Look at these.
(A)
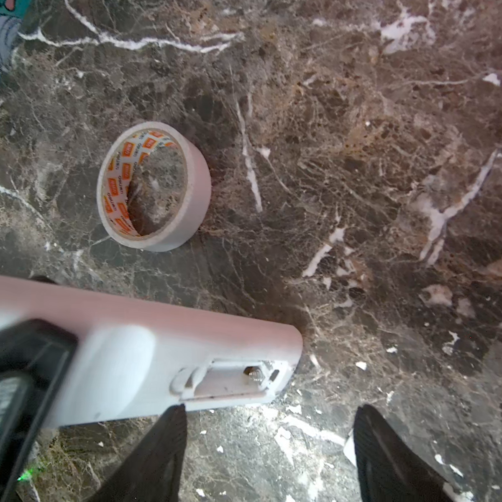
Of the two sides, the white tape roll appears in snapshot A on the left.
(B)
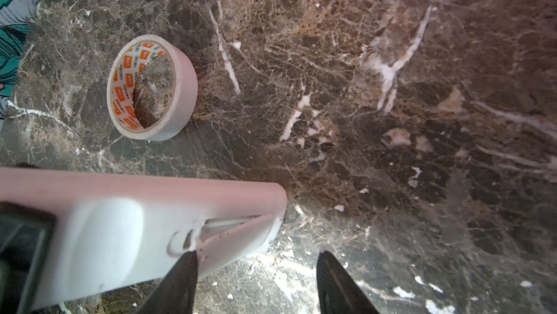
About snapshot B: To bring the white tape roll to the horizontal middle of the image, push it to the right.
